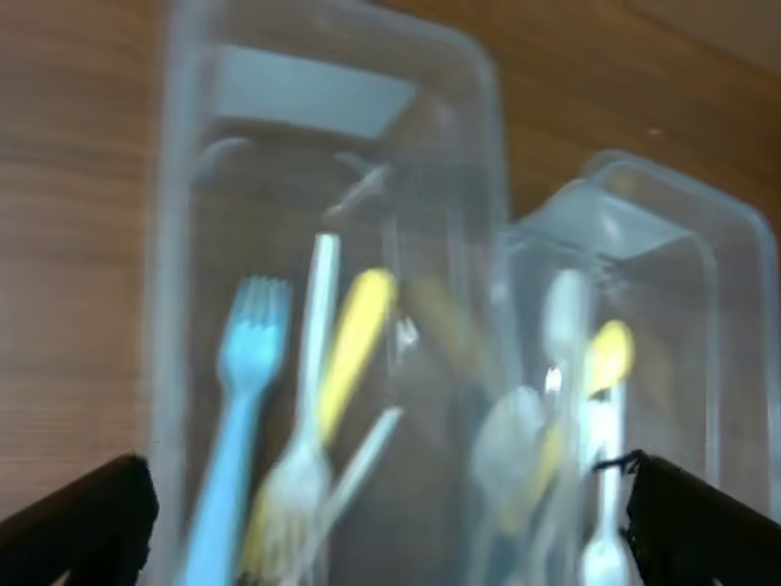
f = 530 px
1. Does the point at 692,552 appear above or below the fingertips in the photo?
Below.
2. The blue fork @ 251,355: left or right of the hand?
Left.
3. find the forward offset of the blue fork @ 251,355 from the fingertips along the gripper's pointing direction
154 millimetres.
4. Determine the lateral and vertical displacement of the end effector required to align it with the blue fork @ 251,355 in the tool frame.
72 millimetres to the left, then 72 millimetres down.
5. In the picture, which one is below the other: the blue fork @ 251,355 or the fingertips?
The fingertips.
